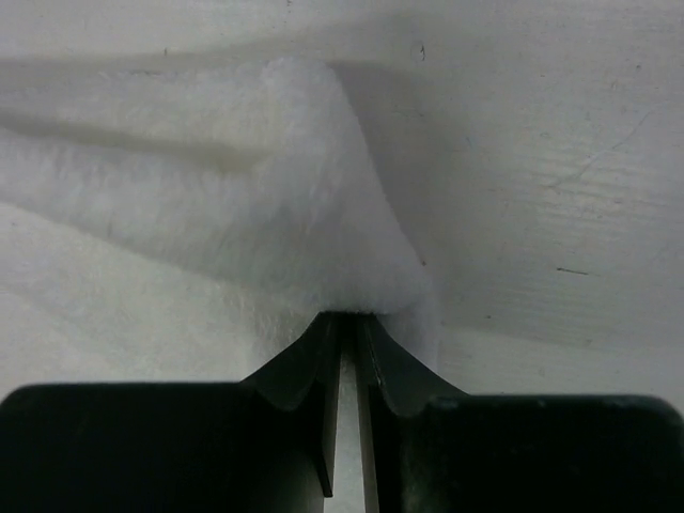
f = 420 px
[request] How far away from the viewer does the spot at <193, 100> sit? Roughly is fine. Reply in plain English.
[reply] Measured from the camera, the spot at <193, 100> is 5 inches away.
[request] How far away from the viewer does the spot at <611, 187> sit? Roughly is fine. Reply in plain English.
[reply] Measured from the camera, the spot at <611, 187> is 5 inches away.
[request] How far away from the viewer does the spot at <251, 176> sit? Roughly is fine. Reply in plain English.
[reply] Measured from the camera, the spot at <251, 176> is 5 inches away.
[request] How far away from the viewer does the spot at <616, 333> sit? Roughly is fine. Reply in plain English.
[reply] Measured from the camera, the spot at <616, 333> is 6 inches away.
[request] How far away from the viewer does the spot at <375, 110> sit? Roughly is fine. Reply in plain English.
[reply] Measured from the camera, the spot at <375, 110> is 5 inches away.
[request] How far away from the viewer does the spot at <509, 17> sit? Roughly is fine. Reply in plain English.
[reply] Measured from the camera, the spot at <509, 17> is 4 inches away.
